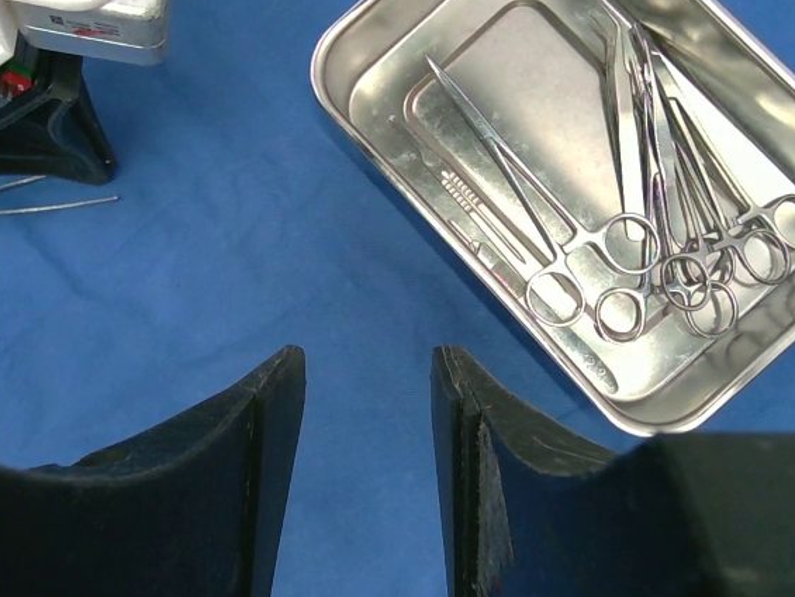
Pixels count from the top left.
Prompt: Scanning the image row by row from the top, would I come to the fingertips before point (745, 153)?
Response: No.

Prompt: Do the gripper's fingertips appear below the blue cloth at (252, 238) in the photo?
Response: Yes.

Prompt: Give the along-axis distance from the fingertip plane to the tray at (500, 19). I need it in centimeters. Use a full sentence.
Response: In the pointing direction, the distance still to close between the jaws and the tray at (500, 19) is 21.3 cm.

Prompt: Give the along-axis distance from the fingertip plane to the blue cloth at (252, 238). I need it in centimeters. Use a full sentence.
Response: In the pointing direction, the distance still to close between the jaws and the blue cloth at (252, 238) is 13.0 cm.

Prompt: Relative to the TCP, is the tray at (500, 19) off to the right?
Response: yes

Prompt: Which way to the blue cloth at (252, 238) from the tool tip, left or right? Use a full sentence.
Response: In this image, the blue cloth at (252, 238) sits on the gripper's left.

